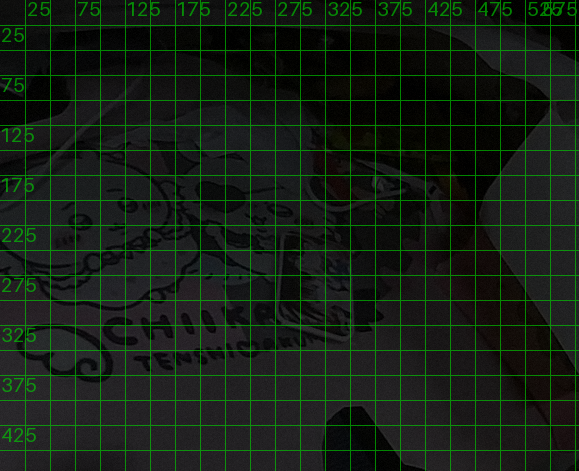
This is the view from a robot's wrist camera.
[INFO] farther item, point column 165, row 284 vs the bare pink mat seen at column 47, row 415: point column 165, row 284
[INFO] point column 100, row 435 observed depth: 182 millimeters
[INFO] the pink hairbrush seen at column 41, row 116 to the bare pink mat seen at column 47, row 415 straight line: 160 millimeters
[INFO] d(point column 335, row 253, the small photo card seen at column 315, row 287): 34 millimeters
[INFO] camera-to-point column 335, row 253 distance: 303 millimeters
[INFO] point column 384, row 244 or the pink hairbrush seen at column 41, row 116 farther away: point column 384, row 244
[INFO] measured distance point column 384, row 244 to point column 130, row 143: 172 millimeters
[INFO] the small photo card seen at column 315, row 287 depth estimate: 277 millimeters
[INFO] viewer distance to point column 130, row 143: 316 millimeters
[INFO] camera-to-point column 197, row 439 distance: 199 millimeters
